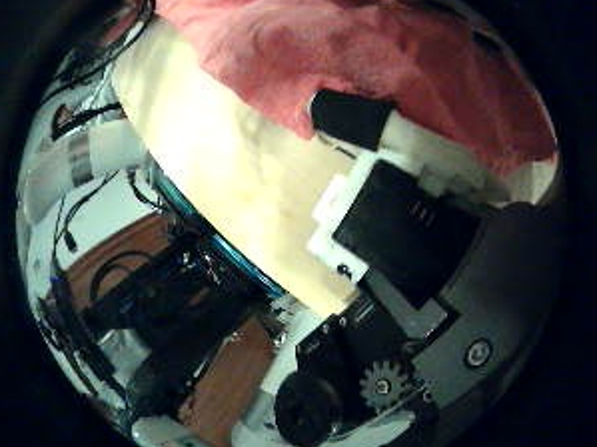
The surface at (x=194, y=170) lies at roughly 0.097 m from the camera.
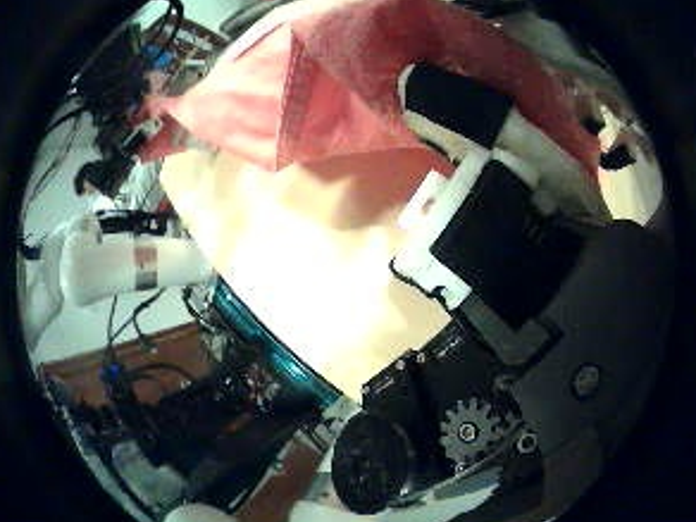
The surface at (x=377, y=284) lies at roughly 0.166 m from the camera.
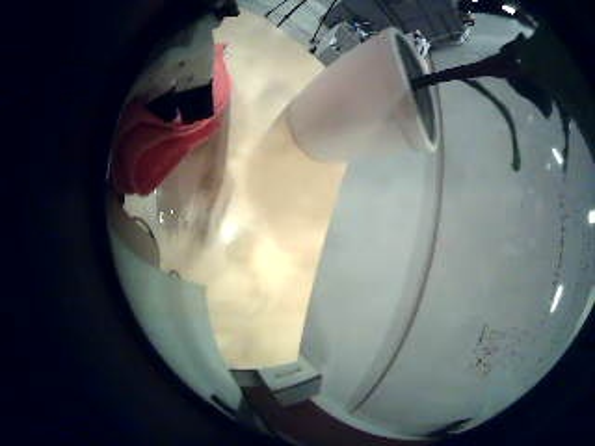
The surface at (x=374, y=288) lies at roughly 0.622 m from the camera.
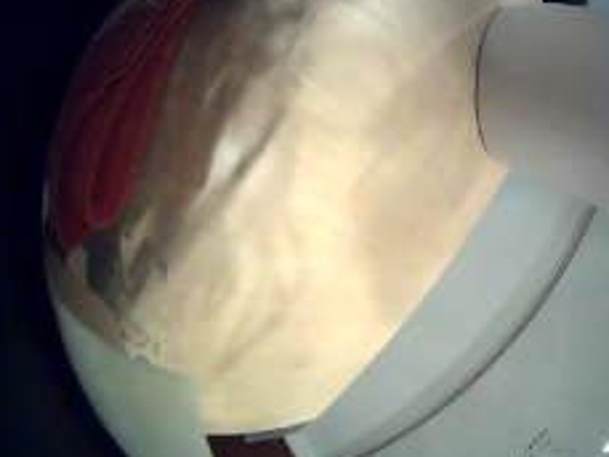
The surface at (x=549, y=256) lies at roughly 0.269 m from the camera.
